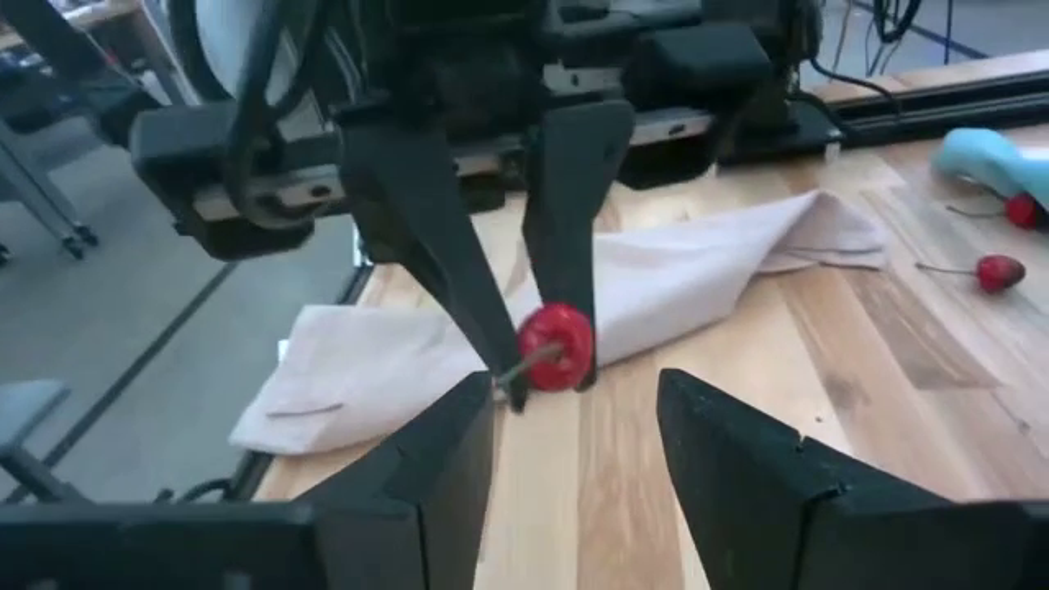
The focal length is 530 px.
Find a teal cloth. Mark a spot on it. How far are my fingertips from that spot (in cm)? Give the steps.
Where the fingertips would meet: at (578, 389), depth: about 10.9 cm
Teal cloth: at (977, 154), depth: about 38.2 cm
Ahead = object depth - fingertip depth = 38.2 - 10.9 = 27.3 cm
Right of the fingertips: about 31.7 cm
Down from the fingertips: about -12.3 cm
Straight-line distance = sqrt(ahead^2 + right^2 + down^2) = sqrt(27.3^2 + 31.7^2 + (-12.3)^2) = 43.6 cm
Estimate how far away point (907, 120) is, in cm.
47.0
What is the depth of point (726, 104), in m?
0.17
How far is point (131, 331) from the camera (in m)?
2.06
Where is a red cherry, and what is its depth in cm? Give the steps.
Location: (554, 326)
Edges: (544, 305), (571, 386)
Span in the image = sqrt((571 - 544)^2 + (386 - 305)^2) = 85 px
Real span: about 2.1 cm
Distance = focal length * real span / span in the image = 530 * 2.1 / 85 = 13.1 cm
